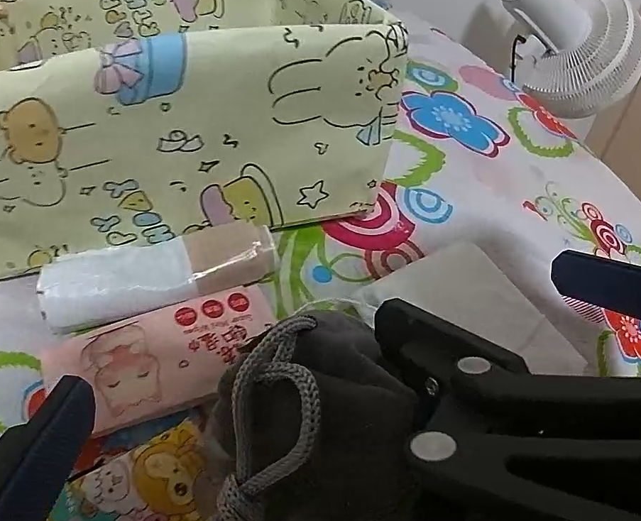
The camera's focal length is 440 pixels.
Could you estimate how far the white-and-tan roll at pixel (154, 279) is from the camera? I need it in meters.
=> 0.158 metres.
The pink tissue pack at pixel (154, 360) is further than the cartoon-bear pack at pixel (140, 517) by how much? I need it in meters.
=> 0.047 metres.
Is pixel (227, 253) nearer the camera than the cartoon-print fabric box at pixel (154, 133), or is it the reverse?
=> The cartoon-print fabric box at pixel (154, 133).
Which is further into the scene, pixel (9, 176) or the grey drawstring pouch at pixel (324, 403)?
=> Pixel (9, 176).
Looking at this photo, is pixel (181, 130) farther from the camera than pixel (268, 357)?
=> Yep.
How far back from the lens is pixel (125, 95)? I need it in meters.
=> 0.117 metres.
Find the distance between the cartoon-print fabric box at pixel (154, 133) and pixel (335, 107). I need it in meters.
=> 0.066 metres.
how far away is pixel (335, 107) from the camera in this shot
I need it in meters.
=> 0.155 metres.
